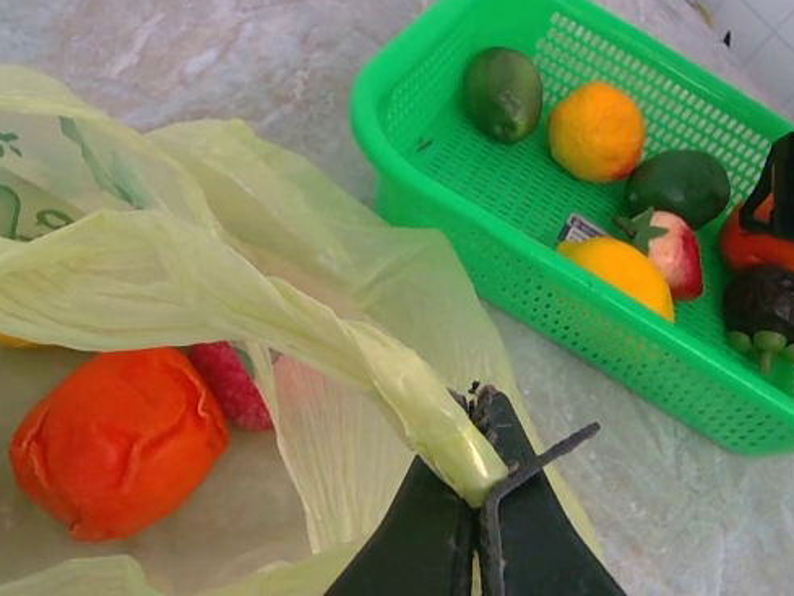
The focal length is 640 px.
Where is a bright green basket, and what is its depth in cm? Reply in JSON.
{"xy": [434, 190], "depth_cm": 31.8}
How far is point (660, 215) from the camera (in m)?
0.442
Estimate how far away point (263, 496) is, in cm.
29.0
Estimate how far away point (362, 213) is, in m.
0.351
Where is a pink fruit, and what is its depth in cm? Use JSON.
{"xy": [231, 377], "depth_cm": 27.7}
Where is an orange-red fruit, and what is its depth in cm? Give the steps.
Position in the image: (117, 442)
Edge pixels: (65, 378), (177, 509)
Size in the image = sqrt((177 - 65)**2 + (509 - 378)**2) = 172 px
Actual size ~ 6.6 cm
Depth = focal length * actual size / size in the image = 640 * 6.6 / 172 = 24.6 cm
